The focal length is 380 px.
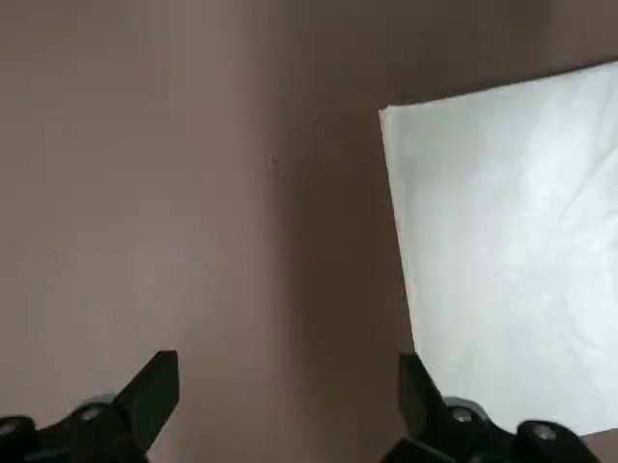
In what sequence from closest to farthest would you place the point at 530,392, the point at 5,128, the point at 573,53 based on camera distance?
the point at 5,128 → the point at 573,53 → the point at 530,392

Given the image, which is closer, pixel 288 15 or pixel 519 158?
pixel 288 15

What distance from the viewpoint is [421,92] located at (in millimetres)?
426

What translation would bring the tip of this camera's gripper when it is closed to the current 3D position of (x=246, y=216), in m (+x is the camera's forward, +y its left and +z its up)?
(0.271, 0.064, 0.074)

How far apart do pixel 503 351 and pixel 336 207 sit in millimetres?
282

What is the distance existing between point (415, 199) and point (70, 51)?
1.330 feet

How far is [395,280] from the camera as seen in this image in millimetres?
452

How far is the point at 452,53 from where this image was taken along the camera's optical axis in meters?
0.423

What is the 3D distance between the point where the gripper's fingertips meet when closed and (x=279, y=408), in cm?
34.7

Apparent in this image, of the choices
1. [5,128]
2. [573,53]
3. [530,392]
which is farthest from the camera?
[530,392]

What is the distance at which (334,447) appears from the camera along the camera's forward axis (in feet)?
1.556

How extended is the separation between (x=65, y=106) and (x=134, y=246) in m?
0.165

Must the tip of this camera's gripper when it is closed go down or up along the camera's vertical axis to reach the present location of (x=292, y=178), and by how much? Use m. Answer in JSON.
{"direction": "up", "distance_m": 0.116}

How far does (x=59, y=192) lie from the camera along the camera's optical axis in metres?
0.407

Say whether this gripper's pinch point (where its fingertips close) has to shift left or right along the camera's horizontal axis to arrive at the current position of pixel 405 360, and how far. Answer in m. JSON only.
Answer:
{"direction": "right", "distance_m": 0.045}

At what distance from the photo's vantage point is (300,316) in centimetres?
44.8

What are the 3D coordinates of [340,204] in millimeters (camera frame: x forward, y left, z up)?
(435, -34, 37)

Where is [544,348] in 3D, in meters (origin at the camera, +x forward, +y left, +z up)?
(0.476, -0.299, -0.144)

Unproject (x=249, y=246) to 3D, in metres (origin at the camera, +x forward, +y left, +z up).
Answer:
(0.432, 0.070, -0.011)

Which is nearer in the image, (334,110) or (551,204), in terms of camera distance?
(334,110)

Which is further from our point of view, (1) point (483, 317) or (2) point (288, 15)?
(1) point (483, 317)

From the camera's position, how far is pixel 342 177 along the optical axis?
16.97 inches

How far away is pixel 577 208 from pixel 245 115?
411mm

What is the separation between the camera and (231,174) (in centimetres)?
42.0

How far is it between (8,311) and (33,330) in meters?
0.034

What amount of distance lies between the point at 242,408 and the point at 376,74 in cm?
42.5

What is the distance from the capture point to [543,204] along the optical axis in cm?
44.8
